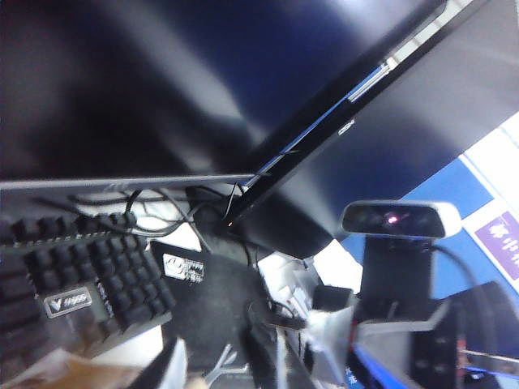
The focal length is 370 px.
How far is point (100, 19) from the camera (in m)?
0.172
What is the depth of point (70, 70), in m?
0.182
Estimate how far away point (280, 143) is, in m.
0.526
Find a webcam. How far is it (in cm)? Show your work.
Location: (402, 219)
Endpoints: (401, 238), (402, 200)
Span in pixels = √((402 - 401)² + (238 - 200)²) = 38 px
Real span ≈ 2.5 cm
Depth = focal length · real span / span in pixels = 370 · 2.5 / 38 = 24.3 cm
